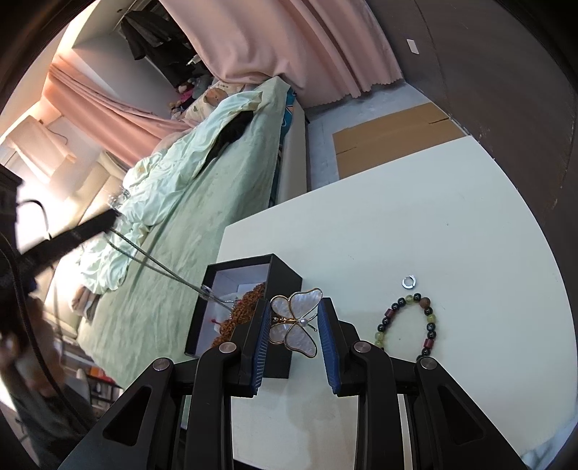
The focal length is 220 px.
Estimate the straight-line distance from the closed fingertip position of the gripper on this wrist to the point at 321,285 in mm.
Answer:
110

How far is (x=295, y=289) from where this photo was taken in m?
0.236

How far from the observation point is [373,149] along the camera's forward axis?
966 millimetres

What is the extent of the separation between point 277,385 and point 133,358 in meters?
0.419

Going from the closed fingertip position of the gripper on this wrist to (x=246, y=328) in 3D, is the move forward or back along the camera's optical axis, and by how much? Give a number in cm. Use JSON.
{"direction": "back", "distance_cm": 3.8}

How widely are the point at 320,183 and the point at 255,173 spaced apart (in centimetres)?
54.2

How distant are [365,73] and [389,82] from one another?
18.2 cm

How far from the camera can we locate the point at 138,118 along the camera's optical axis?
1.357m

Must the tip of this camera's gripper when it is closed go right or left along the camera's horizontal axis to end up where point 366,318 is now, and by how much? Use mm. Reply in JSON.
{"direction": "right", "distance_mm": 67}

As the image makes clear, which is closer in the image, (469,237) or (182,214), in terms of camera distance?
(469,237)

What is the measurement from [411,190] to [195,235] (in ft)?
1.414

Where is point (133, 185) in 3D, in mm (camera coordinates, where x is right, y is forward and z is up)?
(-1111, 1221, 442)

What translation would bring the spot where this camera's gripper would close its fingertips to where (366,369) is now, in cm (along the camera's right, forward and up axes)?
(2.5, -6.3, -0.5)

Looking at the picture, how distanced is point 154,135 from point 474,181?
2229 mm

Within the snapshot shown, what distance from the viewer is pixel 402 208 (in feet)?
0.733

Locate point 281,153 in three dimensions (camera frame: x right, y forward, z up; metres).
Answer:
(-0.043, 0.824, 0.379)

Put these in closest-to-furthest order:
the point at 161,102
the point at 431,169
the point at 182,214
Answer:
1. the point at 431,169
2. the point at 182,214
3. the point at 161,102

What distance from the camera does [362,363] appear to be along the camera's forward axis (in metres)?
0.071

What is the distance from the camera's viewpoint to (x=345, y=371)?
70mm

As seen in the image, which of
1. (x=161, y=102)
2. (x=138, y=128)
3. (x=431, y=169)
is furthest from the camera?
(x=161, y=102)

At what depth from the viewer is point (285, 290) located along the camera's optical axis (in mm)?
218

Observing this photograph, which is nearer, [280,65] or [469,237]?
[469,237]

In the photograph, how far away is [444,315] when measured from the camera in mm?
149

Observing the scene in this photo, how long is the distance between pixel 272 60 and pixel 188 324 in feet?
5.192

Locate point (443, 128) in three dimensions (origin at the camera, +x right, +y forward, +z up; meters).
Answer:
(0.731, 0.775, 0.582)

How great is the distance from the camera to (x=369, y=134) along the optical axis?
1046mm

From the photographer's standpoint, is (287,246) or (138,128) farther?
(138,128)
